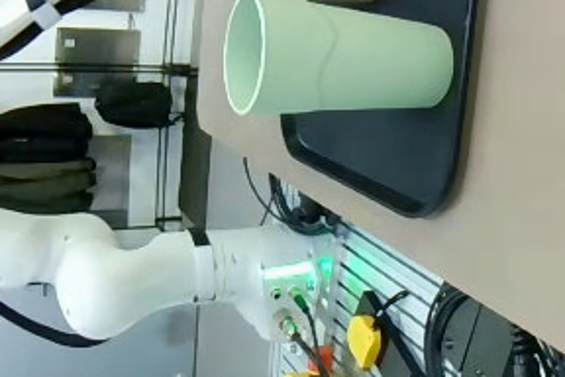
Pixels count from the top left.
> To move the tray at (397,158) toward the middle of the image, do I slide it right or left? Return JSON.
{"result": "left"}
> After exchanging the two side halves of this picture, would the right half contain the part of the tray at (397,158)? Return JSON.
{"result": "no"}
